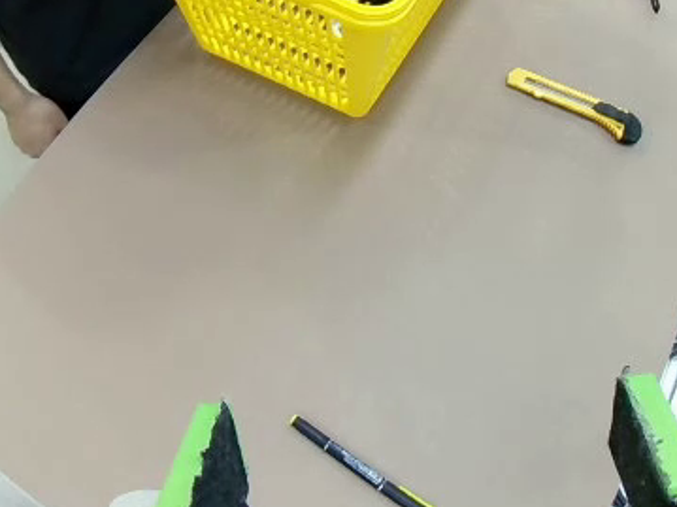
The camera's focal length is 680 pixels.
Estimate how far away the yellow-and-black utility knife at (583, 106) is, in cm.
68.5
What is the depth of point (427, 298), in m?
0.563
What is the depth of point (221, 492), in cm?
12.3
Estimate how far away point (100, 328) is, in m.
0.532
